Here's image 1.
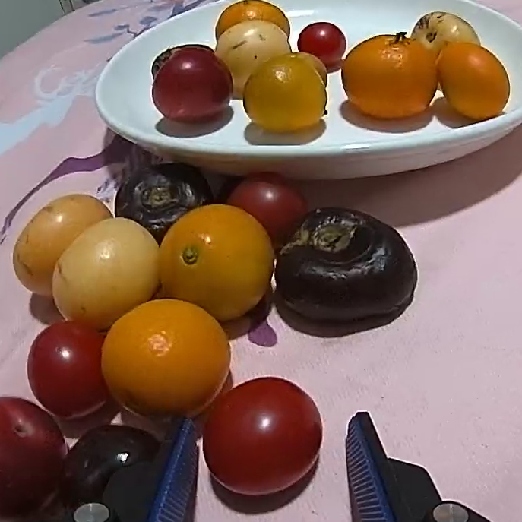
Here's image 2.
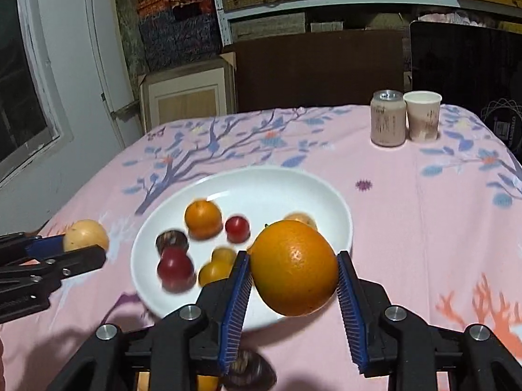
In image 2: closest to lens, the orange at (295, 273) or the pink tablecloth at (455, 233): orange
